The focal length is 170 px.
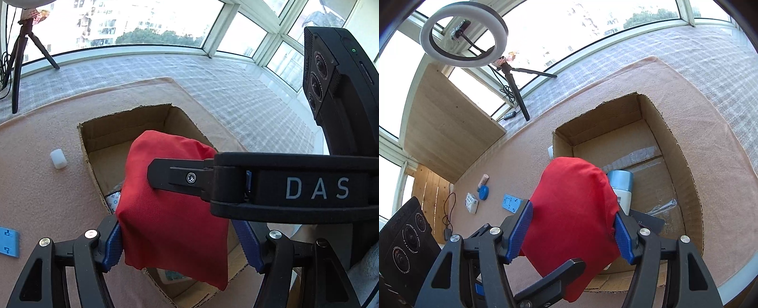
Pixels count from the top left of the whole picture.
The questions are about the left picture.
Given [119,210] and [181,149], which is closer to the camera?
[119,210]

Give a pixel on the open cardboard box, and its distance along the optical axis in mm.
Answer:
[127,127], 256 mm

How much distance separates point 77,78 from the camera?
0.332 metres

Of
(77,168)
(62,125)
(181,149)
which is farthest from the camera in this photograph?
(62,125)

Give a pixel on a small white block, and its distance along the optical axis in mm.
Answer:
(58, 159), 199 mm

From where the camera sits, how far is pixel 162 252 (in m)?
0.093

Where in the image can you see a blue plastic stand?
[0, 239]

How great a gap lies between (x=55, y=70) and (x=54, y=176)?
33.4 cm

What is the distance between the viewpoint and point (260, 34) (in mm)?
989

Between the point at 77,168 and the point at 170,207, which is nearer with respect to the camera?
the point at 170,207

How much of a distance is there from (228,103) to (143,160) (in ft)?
1.490

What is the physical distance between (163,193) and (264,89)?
2.923 ft

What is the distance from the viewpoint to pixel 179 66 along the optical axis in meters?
0.569

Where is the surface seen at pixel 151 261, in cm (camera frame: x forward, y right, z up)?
(9.3, -2.4, -6.9)

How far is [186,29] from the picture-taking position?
0.604 meters

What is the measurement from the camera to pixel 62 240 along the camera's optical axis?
150mm

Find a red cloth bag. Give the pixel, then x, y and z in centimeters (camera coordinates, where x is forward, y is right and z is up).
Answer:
(172, 215), at (9.8, -1.0, -3.6)

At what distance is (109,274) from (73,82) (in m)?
0.403

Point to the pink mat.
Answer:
(15, 186)

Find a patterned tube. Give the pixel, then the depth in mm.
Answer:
[113, 200], 202 mm

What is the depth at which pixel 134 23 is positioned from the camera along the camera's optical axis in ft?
1.446

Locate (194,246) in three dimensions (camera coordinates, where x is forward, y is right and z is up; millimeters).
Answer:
(97, 4, -58)

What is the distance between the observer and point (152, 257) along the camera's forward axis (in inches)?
3.65
